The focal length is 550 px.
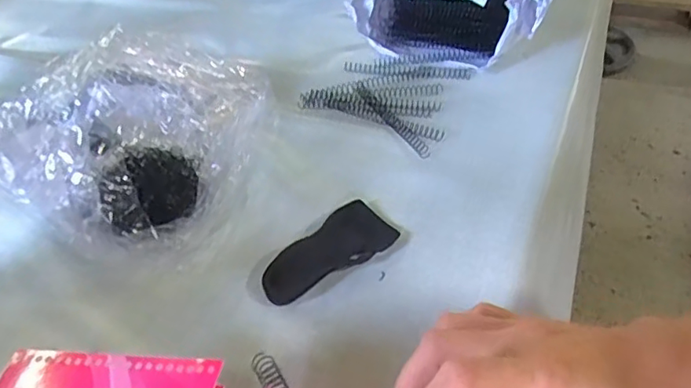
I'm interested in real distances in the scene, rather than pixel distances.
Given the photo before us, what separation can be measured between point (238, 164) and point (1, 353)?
23.7 cm

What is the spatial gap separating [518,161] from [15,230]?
0.48m

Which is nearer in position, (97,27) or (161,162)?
(161,162)

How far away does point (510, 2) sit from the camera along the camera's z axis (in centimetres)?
58.1

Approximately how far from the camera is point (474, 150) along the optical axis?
54.2 centimetres

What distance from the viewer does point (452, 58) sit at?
64.9 centimetres

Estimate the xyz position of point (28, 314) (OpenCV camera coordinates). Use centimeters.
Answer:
(-26.3, 10.0, 50.2)

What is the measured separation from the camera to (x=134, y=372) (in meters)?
0.34

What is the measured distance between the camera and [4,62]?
806 mm

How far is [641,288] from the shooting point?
4.261 feet

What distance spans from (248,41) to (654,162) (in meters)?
1.29

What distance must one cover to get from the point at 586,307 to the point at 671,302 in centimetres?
21.1

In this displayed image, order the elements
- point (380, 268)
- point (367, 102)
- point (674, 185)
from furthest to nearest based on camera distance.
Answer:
point (674, 185) > point (367, 102) > point (380, 268)

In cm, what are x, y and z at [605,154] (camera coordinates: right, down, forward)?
(77.9, -11.9, 155.5)

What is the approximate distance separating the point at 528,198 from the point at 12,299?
1.523 feet

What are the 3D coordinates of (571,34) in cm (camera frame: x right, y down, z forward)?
(28.7, -20.2, 65.5)

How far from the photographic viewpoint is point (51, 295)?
1.669 feet

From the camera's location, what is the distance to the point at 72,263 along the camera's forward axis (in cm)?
52.1

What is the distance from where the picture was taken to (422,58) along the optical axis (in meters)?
0.66

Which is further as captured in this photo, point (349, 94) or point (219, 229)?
point (349, 94)

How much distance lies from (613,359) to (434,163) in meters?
0.33

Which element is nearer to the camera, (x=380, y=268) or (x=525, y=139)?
(x=380, y=268)

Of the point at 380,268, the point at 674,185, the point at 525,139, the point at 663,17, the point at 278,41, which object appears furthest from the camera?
the point at 663,17
